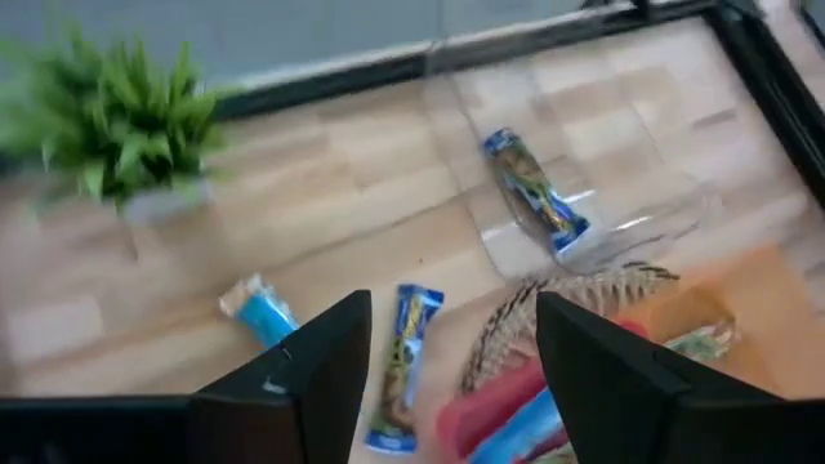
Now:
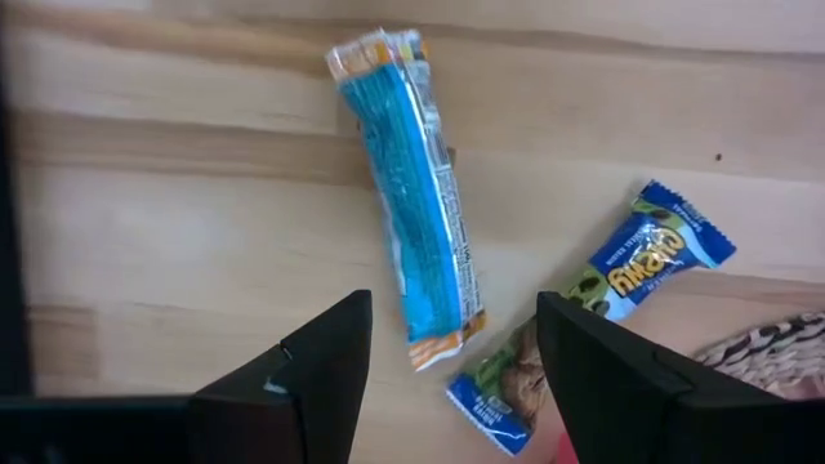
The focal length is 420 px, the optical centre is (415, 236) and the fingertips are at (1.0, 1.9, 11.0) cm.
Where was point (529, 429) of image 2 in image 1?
[415, 436]
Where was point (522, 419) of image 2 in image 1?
[409, 431]
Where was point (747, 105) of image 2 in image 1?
[417, 236]
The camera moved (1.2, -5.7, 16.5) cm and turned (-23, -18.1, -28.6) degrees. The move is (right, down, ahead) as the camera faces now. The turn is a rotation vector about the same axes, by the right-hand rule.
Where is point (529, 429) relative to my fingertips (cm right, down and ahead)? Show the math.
Same point in image 1: (415, 436)
Lens distortion: small
With the camera's turn undone = (415, 436) rotated by (23, 18.1, 28.6) degrees = (491, 271)
Parallax in y = 271 - 429 = -158 px
Pixels from centre = 271 - 236 = 35 px
Depth = (focal length × move down - pixels from centre × move ahead) / parallax = (420 × (-5.7) - 35 × 16.5) / (-158) = (-2394 - 577.5) / (-158) = -2971.5 / (-158) = 18.8 cm
Right of the camera = (x - centre x) × depth / focal length = (529 - 415) × 18.8 / 420 = 5.1 cm
Down from the camera = (y - centre y) × depth / focal length = (429 - 236) × 18.8 / 420 = 8.6 cm
Offset = (right, down, depth) - fingertips = (5.1, 8.6, 18.8) - (1.0, 1.9, 11.0) = (4.1, 6.7, 7.8) cm
Between the fingers? no
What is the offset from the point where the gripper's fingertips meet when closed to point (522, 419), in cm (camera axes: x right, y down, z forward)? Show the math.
Same point in image 1: (409, 431)
Lens distortion: small
With the camera's turn undone = (409, 431) rotated by (23, 18.1, 28.6) degrees = (488, 264)
Parallax in y = 264 - 419 = -155 px
Pixels from centre = 264 - 236 = 28 px
Depth = (focal length × move down - pixels from centre × move ahead) / parallax = (420 × (-5.7) - 28 × 16.5) / (-155) = (-2394 - 462) / (-155) = -2856 / (-155) = 18.4 cm
Right of the camera = (x - centre x) × depth / focal length = (522 - 415) × 18.4 / 420 = 4.7 cm
Down from the camera = (y - centre y) × depth / focal length = (419 - 236) × 18.4 / 420 = 8.0 cm
Offset = (right, down, depth) - fingertips = (4.7, 8.0, 18.4) - (1.0, 1.9, 11.0) = (3.7, 6.1, 7.4) cm
Between the fingers? no
